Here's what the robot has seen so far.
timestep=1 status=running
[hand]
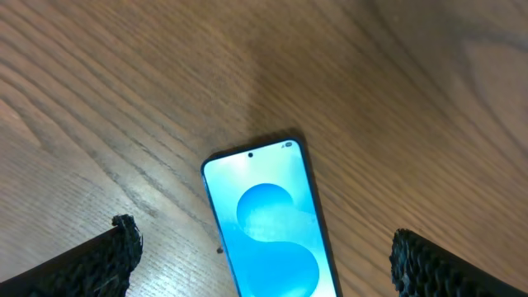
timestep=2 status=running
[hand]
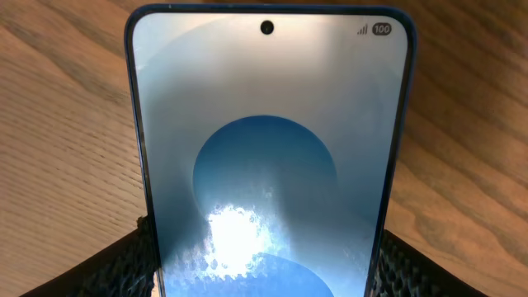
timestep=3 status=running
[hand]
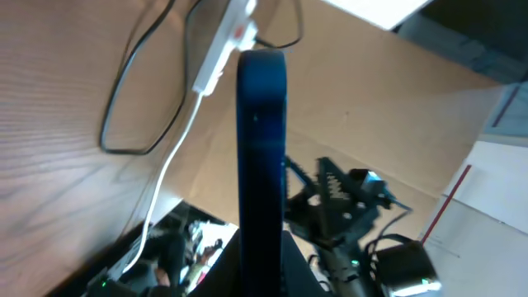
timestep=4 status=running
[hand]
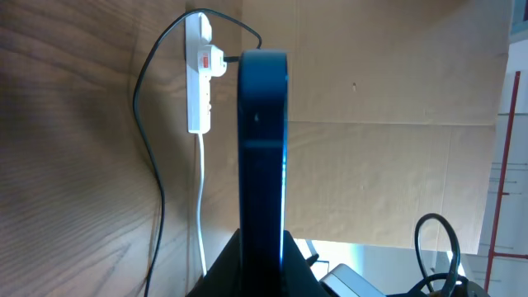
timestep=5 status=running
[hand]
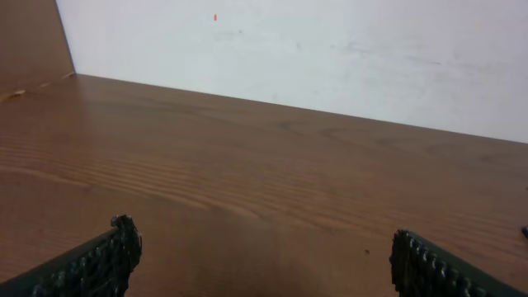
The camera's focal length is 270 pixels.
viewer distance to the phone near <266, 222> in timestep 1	0.202m.
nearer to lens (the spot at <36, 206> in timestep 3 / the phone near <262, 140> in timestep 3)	The phone near <262, 140> in timestep 3.
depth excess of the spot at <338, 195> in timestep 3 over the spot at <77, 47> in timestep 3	0.073m.
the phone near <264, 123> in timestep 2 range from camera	0.076m.
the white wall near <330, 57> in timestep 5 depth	0.548m.
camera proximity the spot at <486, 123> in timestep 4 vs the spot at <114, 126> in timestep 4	The spot at <114, 126> in timestep 4.
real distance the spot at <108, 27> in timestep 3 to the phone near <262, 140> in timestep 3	0.236m.
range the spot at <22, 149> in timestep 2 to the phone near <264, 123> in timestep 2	0.119m.
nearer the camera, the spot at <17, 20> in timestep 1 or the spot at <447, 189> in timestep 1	The spot at <17, 20> in timestep 1.
